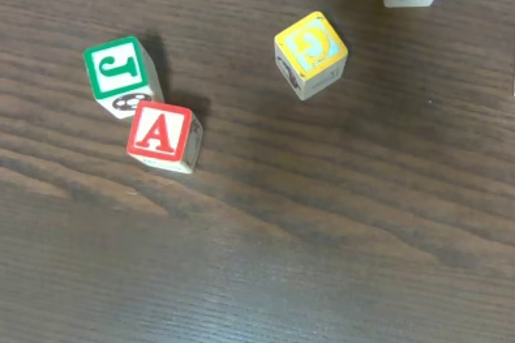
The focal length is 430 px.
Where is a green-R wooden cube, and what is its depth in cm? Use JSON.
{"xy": [121, 71], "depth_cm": 22.6}
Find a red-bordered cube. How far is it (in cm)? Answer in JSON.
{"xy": [164, 137], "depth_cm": 22.3}
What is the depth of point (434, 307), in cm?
24.6
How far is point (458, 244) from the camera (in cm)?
24.9
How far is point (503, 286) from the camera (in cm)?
24.7
